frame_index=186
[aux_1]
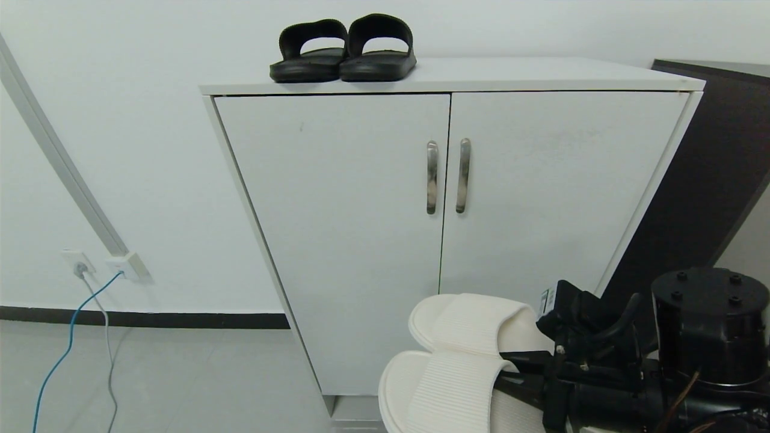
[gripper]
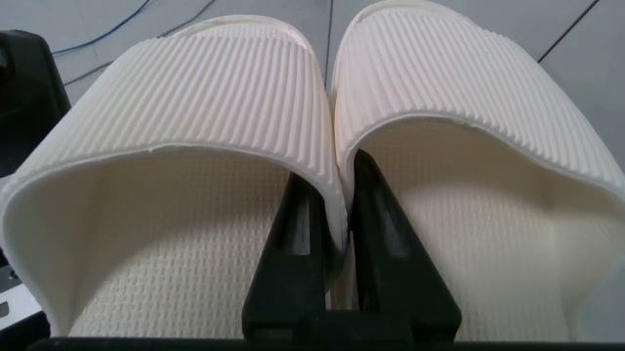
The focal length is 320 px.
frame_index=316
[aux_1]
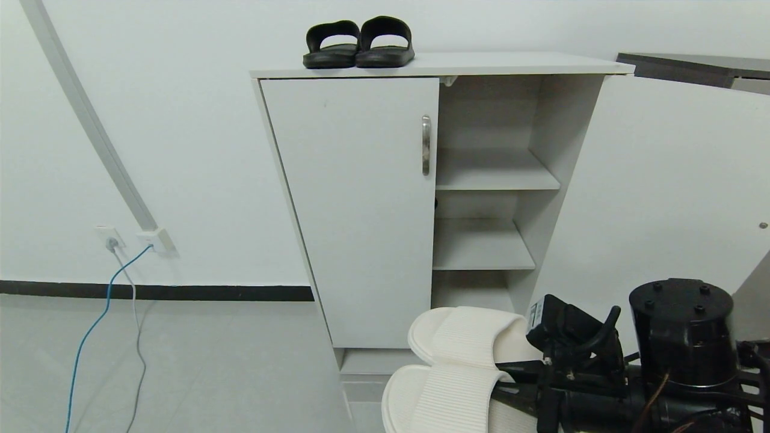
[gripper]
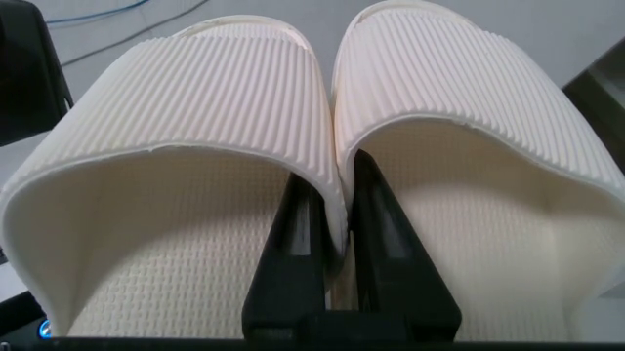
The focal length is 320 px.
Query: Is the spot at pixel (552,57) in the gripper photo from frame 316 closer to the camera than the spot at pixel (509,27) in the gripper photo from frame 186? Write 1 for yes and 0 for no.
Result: 0
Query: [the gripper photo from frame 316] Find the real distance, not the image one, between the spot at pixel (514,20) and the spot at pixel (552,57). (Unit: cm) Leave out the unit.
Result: 6.3
